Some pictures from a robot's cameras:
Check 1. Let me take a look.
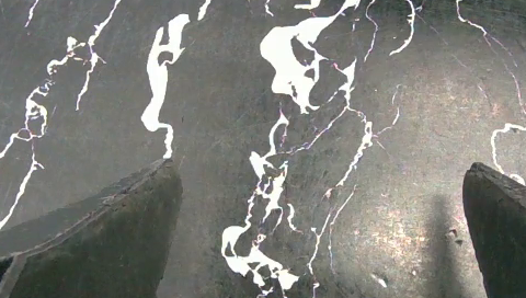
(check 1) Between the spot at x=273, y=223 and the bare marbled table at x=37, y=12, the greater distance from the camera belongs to the bare marbled table at x=37, y=12.
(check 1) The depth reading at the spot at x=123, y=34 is 0.207 metres.
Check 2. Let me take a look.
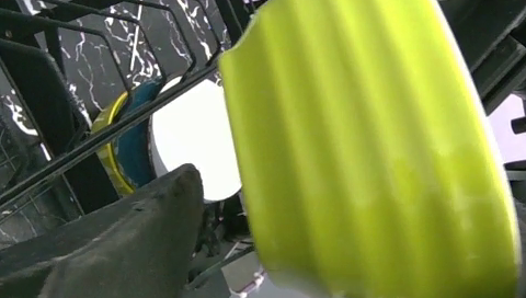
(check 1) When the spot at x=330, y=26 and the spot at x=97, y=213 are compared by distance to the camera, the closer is the spot at x=97, y=213.
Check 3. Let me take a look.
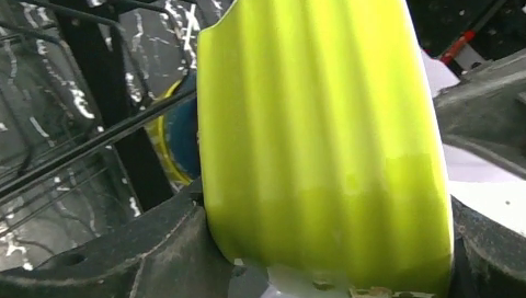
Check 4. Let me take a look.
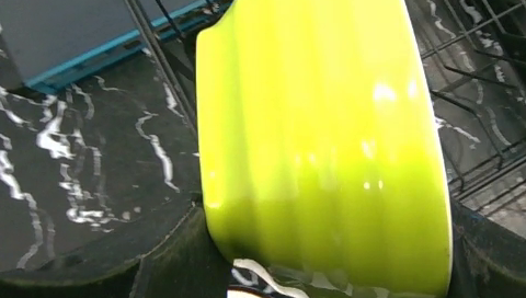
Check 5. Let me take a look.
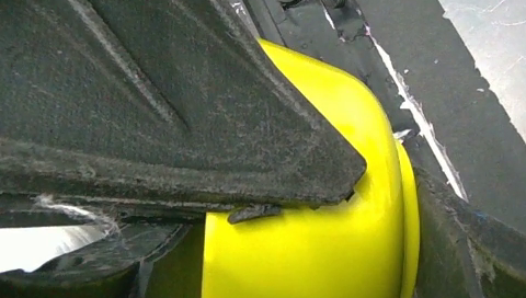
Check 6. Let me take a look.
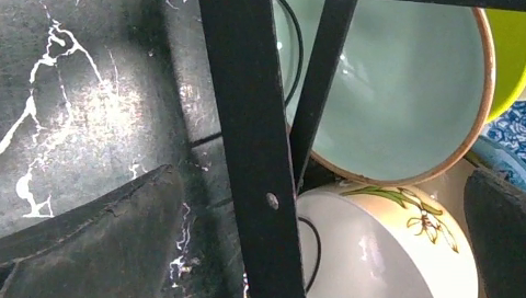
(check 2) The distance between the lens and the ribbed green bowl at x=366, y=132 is 0.084 metres.
